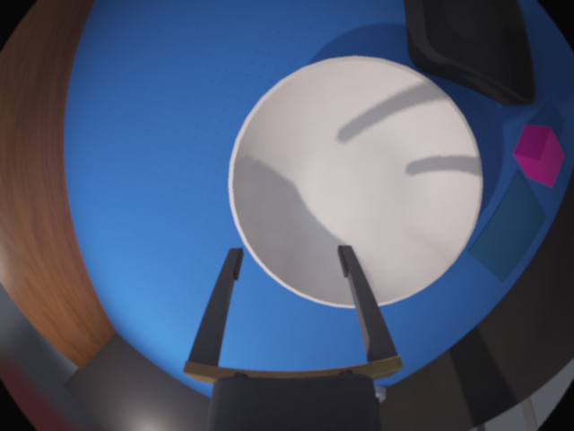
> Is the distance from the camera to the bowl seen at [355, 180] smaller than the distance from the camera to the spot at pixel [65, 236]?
Yes.
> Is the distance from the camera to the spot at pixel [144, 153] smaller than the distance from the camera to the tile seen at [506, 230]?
No.
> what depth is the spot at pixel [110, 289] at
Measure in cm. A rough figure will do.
40 cm or so.
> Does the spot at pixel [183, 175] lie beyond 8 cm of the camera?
Yes.
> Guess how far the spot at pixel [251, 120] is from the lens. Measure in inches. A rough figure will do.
The camera is 5 in from the spot at pixel [251, 120].
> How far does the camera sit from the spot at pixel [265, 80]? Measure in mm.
Around 141 mm.
